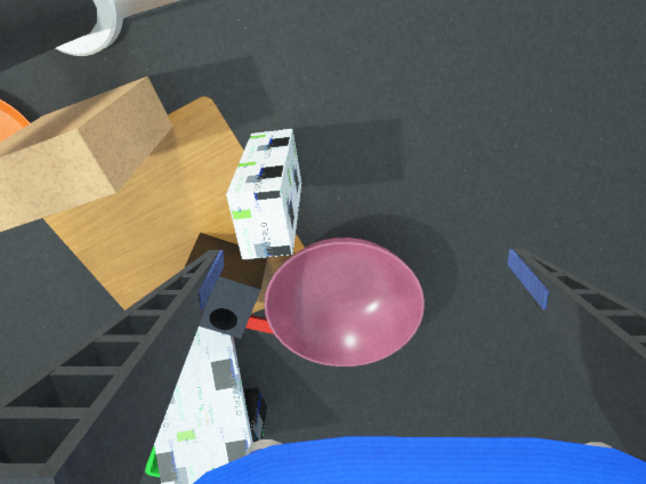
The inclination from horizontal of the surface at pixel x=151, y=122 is 90 degrees.
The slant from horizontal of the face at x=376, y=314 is 43 degrees.
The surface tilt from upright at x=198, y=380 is 55 degrees.
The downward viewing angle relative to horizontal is 57 degrees.
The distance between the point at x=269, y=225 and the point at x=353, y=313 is 11 inches.
